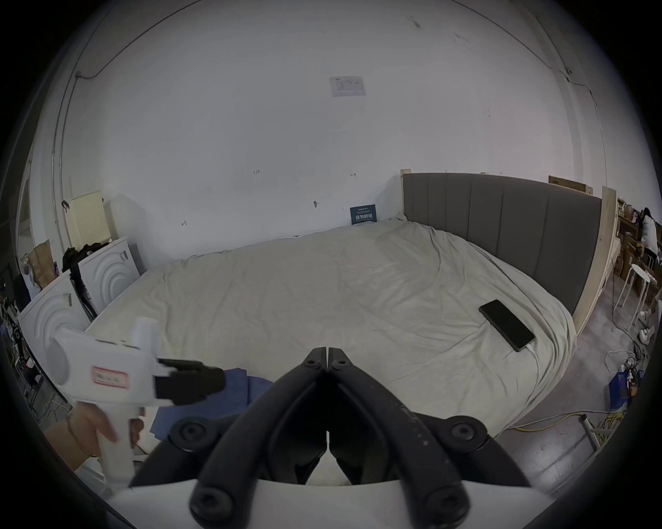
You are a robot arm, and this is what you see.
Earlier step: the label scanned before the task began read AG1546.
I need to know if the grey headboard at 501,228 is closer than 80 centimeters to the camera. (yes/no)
yes
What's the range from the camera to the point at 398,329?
39.9 centimeters
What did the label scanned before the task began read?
The label read AG1546.
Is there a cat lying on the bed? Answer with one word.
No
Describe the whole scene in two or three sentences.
A wide-angle view shows a bed with a pale, wrinkled sheet and a padded headboard, with a phone lying on top near the headboard. On the left, a hand holds a white device with black jaws close to some folded blue cloth, and another pair of black gripper jaws fills the bottom of the view. White cabinet-like units stand on the far left, and the floor on the right is cluttered with cables and other items.
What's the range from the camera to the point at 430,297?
46.3 centimeters
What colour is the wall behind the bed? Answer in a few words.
Plain white.
